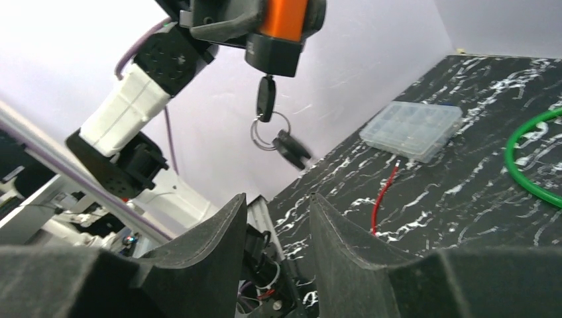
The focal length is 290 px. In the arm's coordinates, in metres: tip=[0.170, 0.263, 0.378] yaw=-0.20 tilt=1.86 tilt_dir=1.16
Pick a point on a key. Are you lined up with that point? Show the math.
Key: at (266, 99)
Going straight down, the gripper lands: below the picture
Offset right in the picture ≈ 0.026 m
Offset up in the picture ≈ 0.024 m
Picture right, in the arm's axes = (cos(yaw), sin(yaw)) = (cos(-0.20), sin(-0.20)) = (0.980, -0.199)
Picture up, in the arm's axes = (-sin(yaw), cos(yaw)) = (0.199, 0.980)
Move = offset right × picture right + offset up × picture up = 0.026 × (0.980, -0.199) + 0.024 × (0.199, 0.980) = (0.030, 0.018) m
New position = tip + move = (0.170, 0.263) + (0.030, 0.018) = (0.200, 0.281) m
Length of the move = √(0.030² + 0.018²) = 0.035 m
Lined up (within 0.02 m)? 0.035 ≥ 0.02, so no
